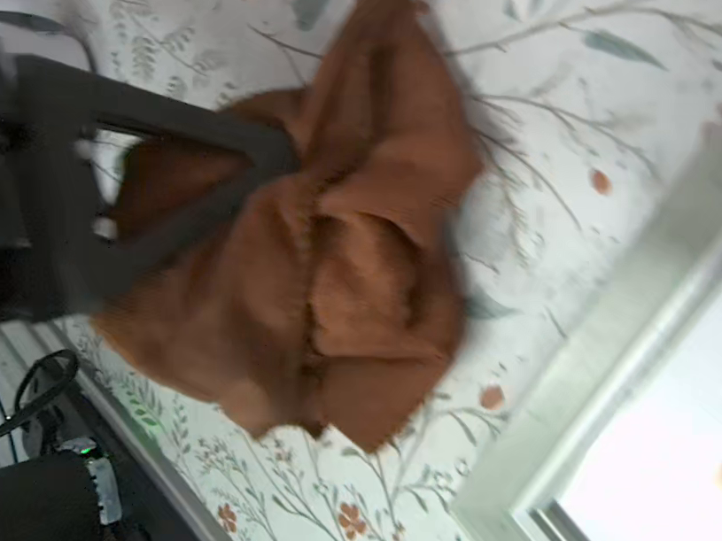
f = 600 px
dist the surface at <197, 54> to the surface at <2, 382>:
33.8 centimetres
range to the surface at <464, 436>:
23.0 centimetres
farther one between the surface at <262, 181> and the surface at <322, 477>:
the surface at <322, 477>
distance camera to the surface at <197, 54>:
34.0 centimetres
